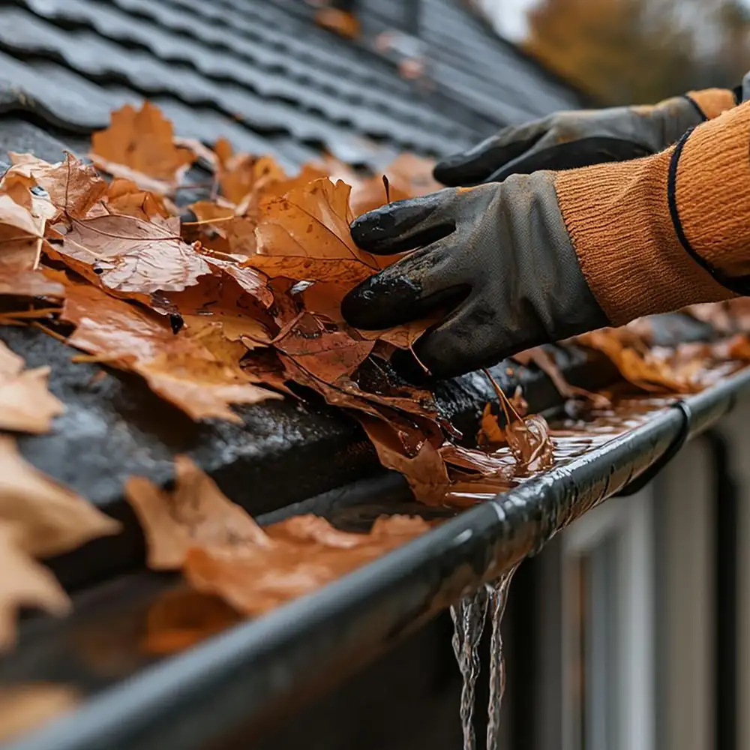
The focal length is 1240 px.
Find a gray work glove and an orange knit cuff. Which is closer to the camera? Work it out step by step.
Gray work glove: pixel (581, 139), depth ≈ 90.6 cm
Orange knit cuff: pixel (631, 240), depth ≈ 68.4 cm
Compare the depths: 68.4 < 90.6
Answer: orange knit cuff
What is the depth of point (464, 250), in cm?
67.4
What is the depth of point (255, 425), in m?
0.573
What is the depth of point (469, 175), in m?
0.892
